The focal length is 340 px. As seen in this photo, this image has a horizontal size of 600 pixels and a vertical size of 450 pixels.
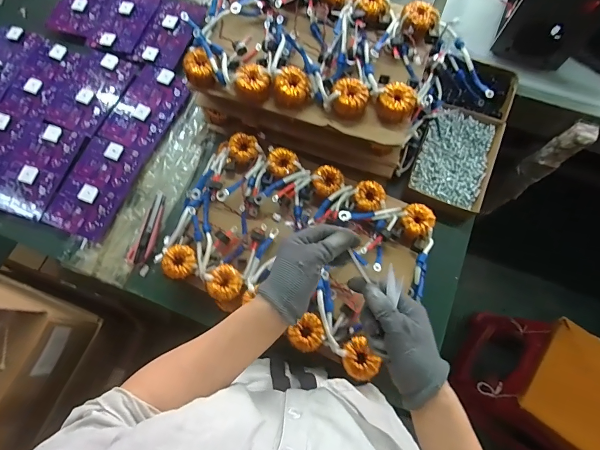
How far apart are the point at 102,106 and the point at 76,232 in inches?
11.17

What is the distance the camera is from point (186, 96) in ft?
2.450

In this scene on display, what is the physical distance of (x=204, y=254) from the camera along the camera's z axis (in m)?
0.569

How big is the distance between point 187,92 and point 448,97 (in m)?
0.558

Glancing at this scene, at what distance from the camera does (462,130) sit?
0.684m

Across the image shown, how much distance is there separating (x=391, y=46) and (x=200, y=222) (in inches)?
17.81

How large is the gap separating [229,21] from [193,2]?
28.9cm

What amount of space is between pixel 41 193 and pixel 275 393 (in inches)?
24.68

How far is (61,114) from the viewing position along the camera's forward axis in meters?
0.737

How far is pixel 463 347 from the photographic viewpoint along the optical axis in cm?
122.1

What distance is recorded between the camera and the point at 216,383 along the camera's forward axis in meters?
0.361

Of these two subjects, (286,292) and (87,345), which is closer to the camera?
(286,292)

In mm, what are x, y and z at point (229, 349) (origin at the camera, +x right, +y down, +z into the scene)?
(-76, 134, 366)

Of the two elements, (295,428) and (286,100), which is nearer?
(295,428)

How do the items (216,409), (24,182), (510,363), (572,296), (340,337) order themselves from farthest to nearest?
(572,296), (510,363), (24,182), (340,337), (216,409)

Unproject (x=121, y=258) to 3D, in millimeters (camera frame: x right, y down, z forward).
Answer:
(-351, 66, 668)

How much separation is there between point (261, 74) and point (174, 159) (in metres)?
0.282

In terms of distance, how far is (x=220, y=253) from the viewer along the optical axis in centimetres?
59.9

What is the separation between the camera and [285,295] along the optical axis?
365 mm

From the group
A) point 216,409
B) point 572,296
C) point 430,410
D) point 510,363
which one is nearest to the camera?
point 216,409

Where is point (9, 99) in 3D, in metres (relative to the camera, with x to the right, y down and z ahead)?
(-0.645, -0.277, 0.751)

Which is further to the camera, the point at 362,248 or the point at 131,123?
the point at 131,123

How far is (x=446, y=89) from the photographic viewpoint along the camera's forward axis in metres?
0.704
